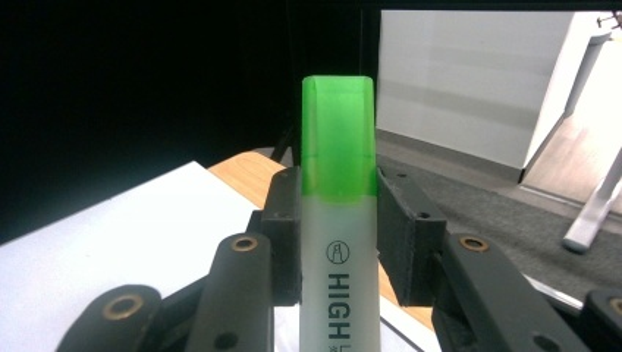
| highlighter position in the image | (338, 220) |
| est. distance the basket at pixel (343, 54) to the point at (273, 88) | No basket in view. |
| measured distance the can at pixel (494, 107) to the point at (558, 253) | No can in this image. |
